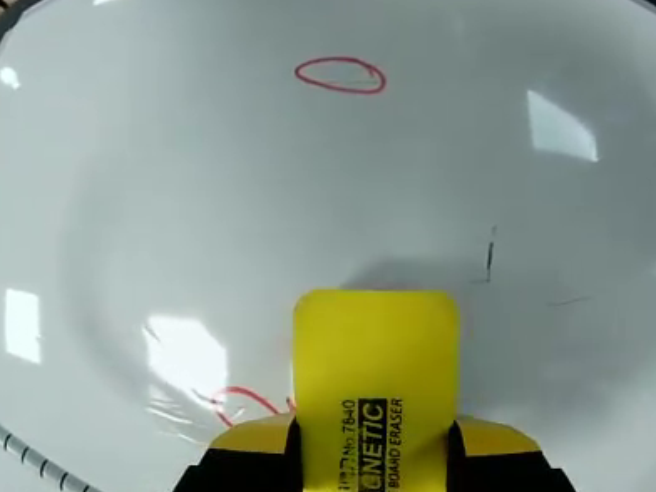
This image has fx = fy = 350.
Does point x=241, y=166 lie beyond 34 centimeters of the camera? Return a boolean.

False

What's the depth to the eraser at x=375, y=358? Tell me briefly.

Its depth is about 9.0 centimeters.

Checking: how far is point x=161, y=42 from my camera right now? Tell me briefly.

The camera is 16.9 centimeters from point x=161, y=42.

At what distance from the camera does point x=128, y=362 appear? Tell me briefly.

Approximately 14.3 centimeters.

Could you estimate how far point x=432, y=410 is from the camera? Tell me briefly.

I'd say 8.6 centimeters.

What's the camera depth reading for point x=106, y=205? Tell me briefly.

The depth is 15.5 centimeters.

Is point x=273, y=397 nearer than 5.5 centimeters to the camera or not? Return a boolean.

False

How far does point x=598, y=82 lie from the point of view of this shot? Tell me briefly.

Looks like 14.5 centimeters.

